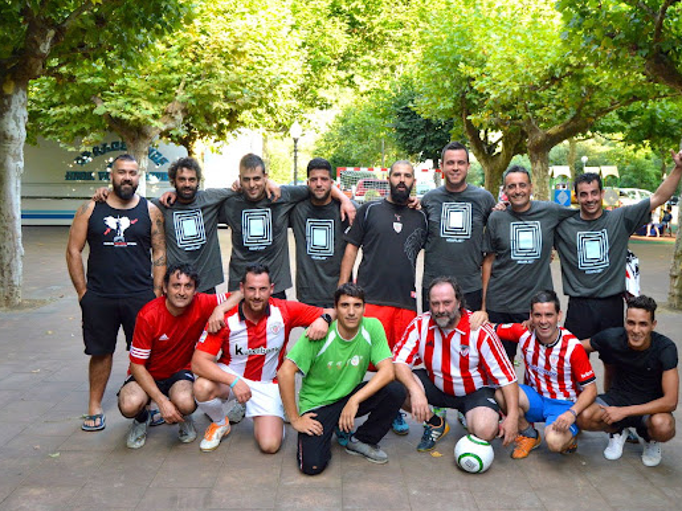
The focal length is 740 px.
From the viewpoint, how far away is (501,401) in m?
5.03

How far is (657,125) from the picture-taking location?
1978cm

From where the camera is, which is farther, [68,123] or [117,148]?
[117,148]

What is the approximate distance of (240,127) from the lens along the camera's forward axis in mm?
23715

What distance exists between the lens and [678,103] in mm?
17545

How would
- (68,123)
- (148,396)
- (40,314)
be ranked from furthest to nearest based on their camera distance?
1. (68,123)
2. (40,314)
3. (148,396)

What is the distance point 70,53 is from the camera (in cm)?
1048

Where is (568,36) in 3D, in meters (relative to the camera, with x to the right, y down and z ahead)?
(3.02, -2.91, 9.69)

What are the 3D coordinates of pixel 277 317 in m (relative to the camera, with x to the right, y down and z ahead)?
(-0.45, 0.44, 5.28)

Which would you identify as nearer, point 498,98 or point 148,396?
point 148,396

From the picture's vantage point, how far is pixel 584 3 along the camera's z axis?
9.35 metres

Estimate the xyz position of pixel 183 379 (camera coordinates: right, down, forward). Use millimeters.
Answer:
(-1101, 866, 5226)

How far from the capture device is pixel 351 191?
26800 millimetres

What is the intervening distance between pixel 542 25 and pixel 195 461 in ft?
43.7

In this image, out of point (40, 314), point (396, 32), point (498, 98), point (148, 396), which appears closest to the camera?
point (148, 396)

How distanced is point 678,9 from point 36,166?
74.4 feet

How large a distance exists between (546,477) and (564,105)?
1236 cm

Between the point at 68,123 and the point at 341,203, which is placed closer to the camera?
the point at 341,203

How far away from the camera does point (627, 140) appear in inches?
859

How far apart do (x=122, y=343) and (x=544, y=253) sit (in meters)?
4.87

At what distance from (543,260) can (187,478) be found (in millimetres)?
3117

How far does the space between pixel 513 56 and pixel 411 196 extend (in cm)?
988

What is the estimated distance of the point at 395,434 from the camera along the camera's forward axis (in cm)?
541
